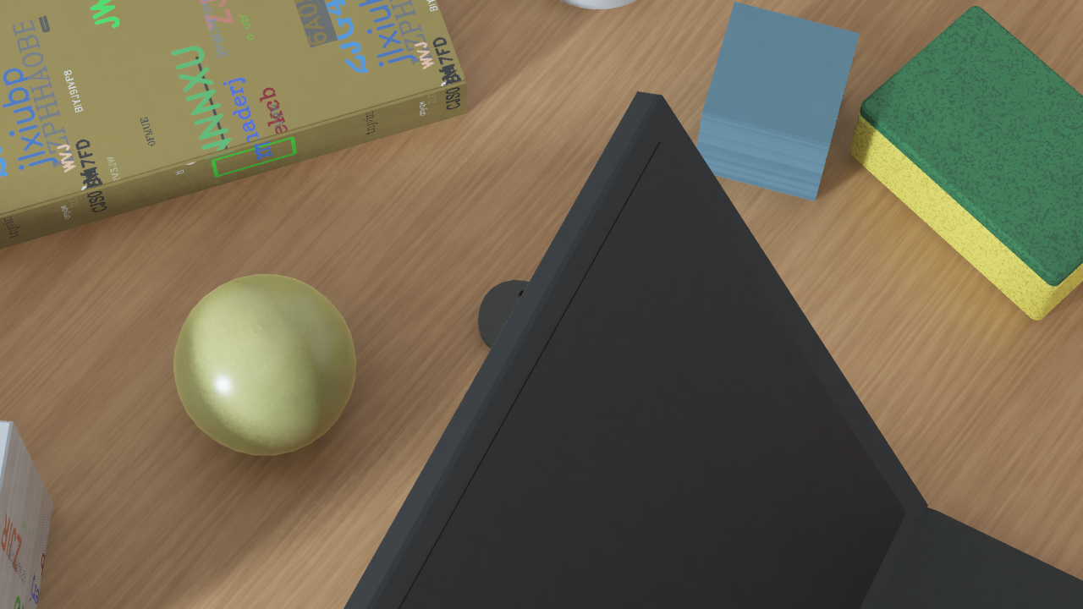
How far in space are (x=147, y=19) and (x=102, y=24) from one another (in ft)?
0.049

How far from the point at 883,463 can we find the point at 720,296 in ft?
0.375

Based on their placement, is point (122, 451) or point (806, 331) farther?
point (122, 451)

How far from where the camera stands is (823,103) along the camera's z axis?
821mm

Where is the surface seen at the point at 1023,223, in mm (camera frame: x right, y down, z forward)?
(154, -26, 813)

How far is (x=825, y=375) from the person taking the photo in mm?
738

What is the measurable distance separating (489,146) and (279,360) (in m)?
0.130

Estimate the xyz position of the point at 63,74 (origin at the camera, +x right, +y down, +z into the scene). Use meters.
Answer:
(-0.158, -0.076, 0.843)

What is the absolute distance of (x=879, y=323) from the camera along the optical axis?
837 mm

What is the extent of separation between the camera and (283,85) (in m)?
0.843

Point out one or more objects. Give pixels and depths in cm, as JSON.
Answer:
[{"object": "sponge", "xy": [986, 156], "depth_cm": 82.3}]

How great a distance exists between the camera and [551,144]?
0.861 metres

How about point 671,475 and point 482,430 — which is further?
point 671,475

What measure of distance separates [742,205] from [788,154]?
0.031m

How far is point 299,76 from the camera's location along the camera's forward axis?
84.4 cm

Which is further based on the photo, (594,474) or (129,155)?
(129,155)

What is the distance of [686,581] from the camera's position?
0.699 m

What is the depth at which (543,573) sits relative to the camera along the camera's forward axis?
2.120ft
